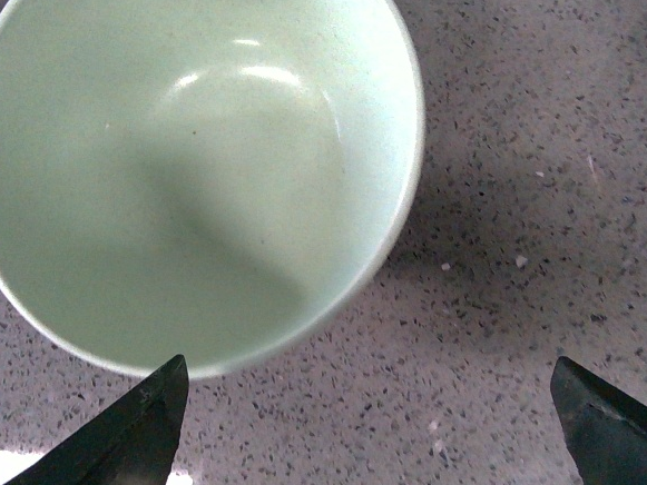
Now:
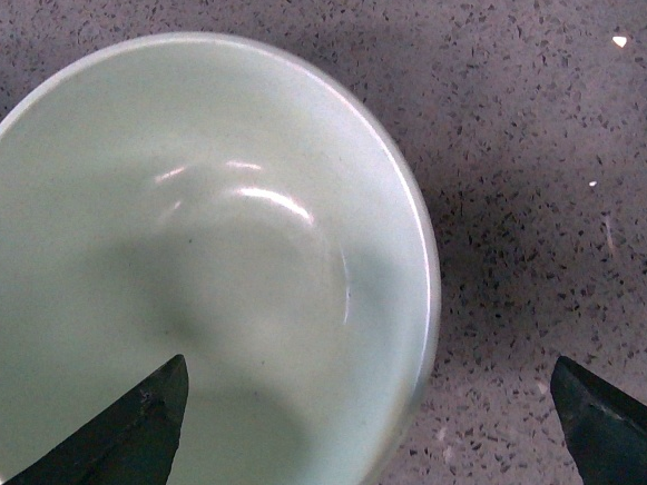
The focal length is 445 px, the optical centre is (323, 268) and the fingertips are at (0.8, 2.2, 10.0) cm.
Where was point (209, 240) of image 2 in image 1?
[213, 132]
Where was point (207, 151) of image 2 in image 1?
[214, 40]
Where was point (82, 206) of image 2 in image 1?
[93, 88]
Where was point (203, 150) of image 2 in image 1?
[209, 39]
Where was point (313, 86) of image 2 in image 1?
out of view
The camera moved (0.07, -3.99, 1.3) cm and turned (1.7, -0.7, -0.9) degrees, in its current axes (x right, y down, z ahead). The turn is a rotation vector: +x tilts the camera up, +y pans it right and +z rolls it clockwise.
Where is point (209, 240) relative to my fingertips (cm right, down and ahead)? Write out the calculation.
In image 1: (213, 132)
Lens distortion: small
Corrected for the turn = (213, 132) rotated by (-1.7, 0.7, 0.9) degrees = (222, 145)
Parallax in y = 145 - 240 = -95 px
Pixels from centre = 145 - 268 = -123 px
Depth = (focal length * move down - pixels from centre * move ahead) / parallax = (445 * (-3.99) - (-123) * 1.3) / (-95) = (-1775.55 - (-159.9)) / (-95) = -1615.65 / (-95) = 17.0 cm
Right of the camera = (x - centre x) * depth / focal length = (209 - 323) * 17.0 / 445 = -4.4 cm
Down from the camera = (y - centre y) * depth / focal length = (240 - 268) * 17.0 / 445 = -1.1 cm
From the fingertips = (right, down, depth) - fingertips = (-4.4, -1.1, 17.0) - (0.8, 2.2, 10.0) = (-5.2, -3.3, 7.0) cm
Between the fingers? no
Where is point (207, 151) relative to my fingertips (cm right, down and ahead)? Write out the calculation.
In image 1: (214, 40)
Lens distortion: small
Corrected for the turn = (214, 40) rotated by (-1.7, 0.7, 0.9) degrees = (225, 55)
Parallax in y = 55 - 151 = -96 px
Pixels from centre = 55 - 268 = -213 px
Depth = (focal length * move down - pixels from centre * move ahead) / parallax = (445 * (-3.99) - (-213) * 1.3) / (-96) = (-1775.55 - (-276.9)) / (-96) = -1498.65 / (-96) = 15.6 cm
Right of the camera = (x - centre x) * depth / focal length = (207 - 323) * 15.6 / 445 = -4.1 cm
Down from the camera = (y - centre y) * depth / focal length = (151 - 268) * 15.6 / 445 = -4.1 cm
From the fingertips = (right, down, depth) - fingertips = (-4.1, -4.1, 15.6) - (0.8, 2.2, 10.0) = (-4.9, -6.3, 5.6) cm
Between the fingers? no
